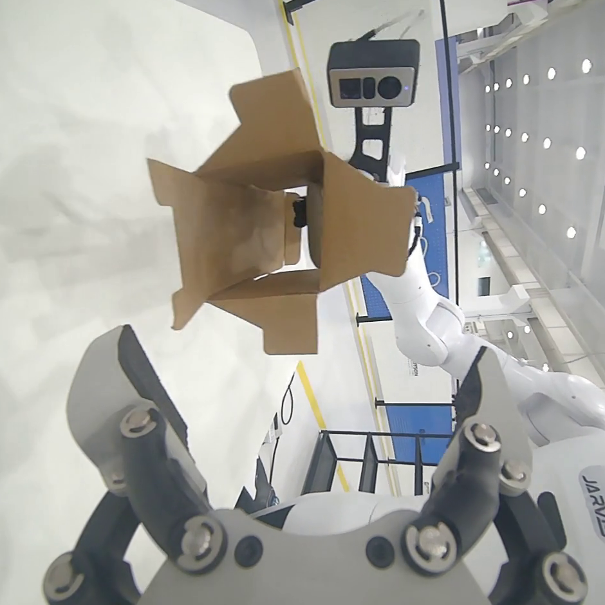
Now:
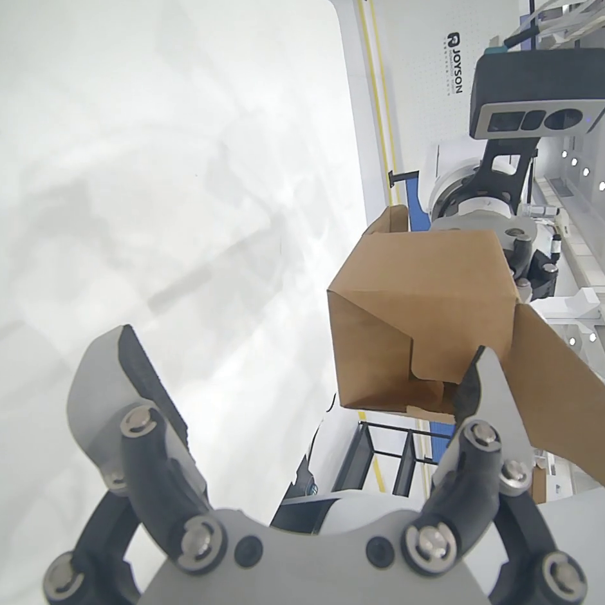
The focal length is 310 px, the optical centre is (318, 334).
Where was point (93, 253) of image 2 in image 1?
[11, 269]
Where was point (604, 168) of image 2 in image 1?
[522, 176]
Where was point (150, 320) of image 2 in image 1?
[73, 333]
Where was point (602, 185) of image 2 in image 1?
[522, 192]
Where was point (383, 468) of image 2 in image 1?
[347, 473]
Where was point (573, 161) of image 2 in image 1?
[495, 171]
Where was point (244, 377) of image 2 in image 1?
[180, 385]
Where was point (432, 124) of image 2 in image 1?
hidden
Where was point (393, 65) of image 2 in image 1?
[325, 86]
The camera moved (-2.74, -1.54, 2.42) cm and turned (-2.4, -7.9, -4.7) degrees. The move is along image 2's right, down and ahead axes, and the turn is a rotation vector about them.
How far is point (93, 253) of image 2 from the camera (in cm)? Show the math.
Match in image 1: (11, 269)
Lens distortion: too large to triangulate
Estimated depth: about 19.5 cm
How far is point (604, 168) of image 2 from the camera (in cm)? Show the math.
Match in image 1: (522, 176)
Lens distortion: too large to triangulate
Estimated depth: about 495.4 cm
